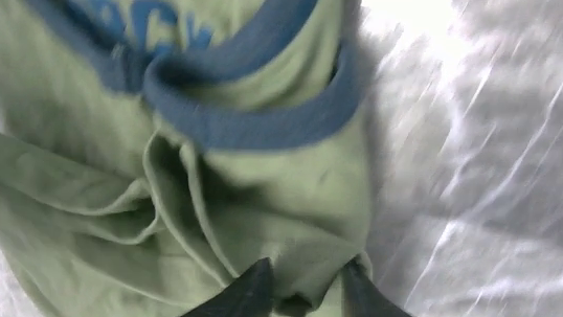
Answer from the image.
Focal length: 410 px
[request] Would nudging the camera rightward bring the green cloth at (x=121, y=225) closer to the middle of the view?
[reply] No
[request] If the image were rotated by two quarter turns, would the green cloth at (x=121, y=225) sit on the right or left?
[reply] Right
